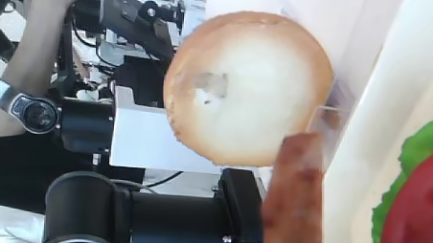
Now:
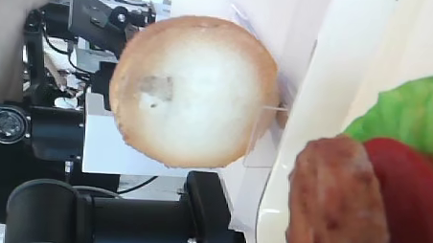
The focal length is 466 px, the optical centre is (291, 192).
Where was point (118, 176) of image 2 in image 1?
[143, 170]
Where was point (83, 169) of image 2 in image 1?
[111, 162]
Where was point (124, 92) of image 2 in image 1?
[179, 88]
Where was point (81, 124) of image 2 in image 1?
[111, 118]
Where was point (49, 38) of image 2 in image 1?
[77, 31]
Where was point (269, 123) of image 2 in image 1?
[317, 123]
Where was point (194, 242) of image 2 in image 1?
[229, 240]
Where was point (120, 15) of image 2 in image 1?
[150, 10]
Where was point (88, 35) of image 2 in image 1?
[118, 29]
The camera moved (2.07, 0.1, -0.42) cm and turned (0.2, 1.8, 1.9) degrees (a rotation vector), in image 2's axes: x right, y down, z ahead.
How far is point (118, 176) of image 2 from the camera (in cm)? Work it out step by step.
Match in image 1: (143, 170)
Lens distortion: small
With the camera's turn undone = (143, 170) rotated by (-0.2, -1.8, -1.9) degrees = (126, 177)
Disparity in x = 126 − 118 = 8 px, too small to triangulate
Estimated depth ≈ 106.4 cm
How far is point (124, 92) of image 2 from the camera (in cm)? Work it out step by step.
Match in image 1: (179, 88)
Lens distortion: small
With the camera's turn undone = (179, 88) rotated by (-0.2, -1.8, -1.9) degrees = (160, 93)
Disparity in x = 160 − 124 = 36 px
Pixels from centre = 160 − 291 = -131 px
Depth = (focal length × move right − pixels from centre × move ahead) / disparity = (466 × 2.07 − (-131) × (-0.42)) / 36 = (964.62 − 55.02) / 36 = 909.6 / 36 = 25.3 cm
